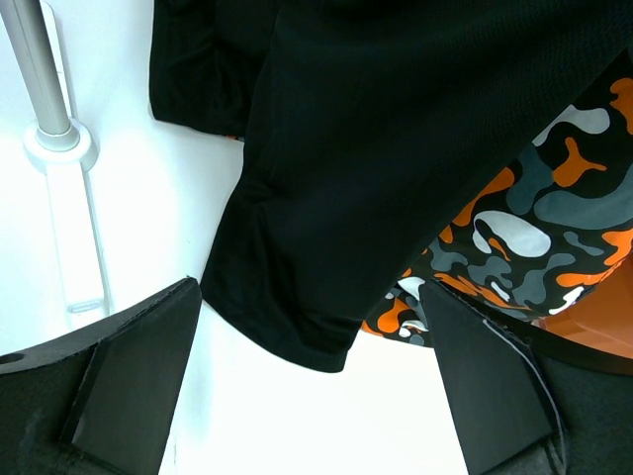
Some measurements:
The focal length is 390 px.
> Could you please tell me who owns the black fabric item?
Sorry, the photo can't show that.
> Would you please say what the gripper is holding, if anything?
Nothing that I can see, thank you.
> What is the depth value of the spot at (128, 461)?
0.094 m.
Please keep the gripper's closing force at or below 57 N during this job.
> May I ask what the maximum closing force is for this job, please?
The maximum closing force is 57 N, thank you for asking.
> The spot at (565, 427) and the spot at (547, 178): distance?
0.209 m.
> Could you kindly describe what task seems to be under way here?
It appears that fabric items on a white surface are being handled or sorted, though I can't be certain.
